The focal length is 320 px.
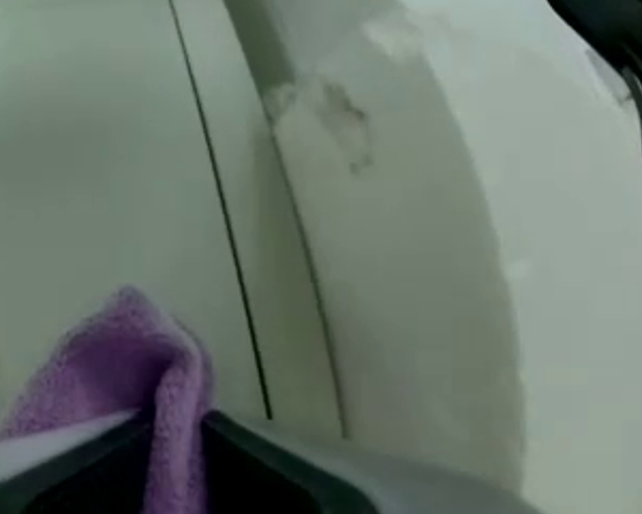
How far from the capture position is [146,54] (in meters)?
0.12

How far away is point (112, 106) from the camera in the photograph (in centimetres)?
10.9

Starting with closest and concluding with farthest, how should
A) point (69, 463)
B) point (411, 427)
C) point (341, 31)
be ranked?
point (69, 463)
point (411, 427)
point (341, 31)

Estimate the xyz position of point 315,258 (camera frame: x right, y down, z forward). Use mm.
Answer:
(-2, 0, 145)

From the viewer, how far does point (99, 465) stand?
5.9cm

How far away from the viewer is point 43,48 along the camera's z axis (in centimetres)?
9.4

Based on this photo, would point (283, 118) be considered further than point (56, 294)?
Yes

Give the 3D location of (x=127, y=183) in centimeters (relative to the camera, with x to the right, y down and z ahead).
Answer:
(-7.3, -3.0, 10.8)

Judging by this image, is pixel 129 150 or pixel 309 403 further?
pixel 309 403

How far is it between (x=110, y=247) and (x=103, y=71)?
0.277 feet

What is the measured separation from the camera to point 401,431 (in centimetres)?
12.8

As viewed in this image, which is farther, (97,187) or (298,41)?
(298,41)

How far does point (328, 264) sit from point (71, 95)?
13.4cm

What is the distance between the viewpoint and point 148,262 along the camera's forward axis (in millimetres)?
107

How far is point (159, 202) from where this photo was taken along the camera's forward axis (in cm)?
11.4

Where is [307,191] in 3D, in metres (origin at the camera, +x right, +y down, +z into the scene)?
(-0.005, -0.028, 0.141)

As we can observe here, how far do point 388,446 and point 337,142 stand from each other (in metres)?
0.12

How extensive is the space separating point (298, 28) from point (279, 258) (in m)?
0.13

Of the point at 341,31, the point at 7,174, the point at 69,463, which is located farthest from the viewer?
the point at 341,31

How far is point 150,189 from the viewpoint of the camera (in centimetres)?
11.3

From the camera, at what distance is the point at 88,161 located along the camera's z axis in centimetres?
10.0

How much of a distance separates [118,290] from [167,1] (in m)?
0.16

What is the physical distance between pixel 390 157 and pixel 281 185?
0.176 feet
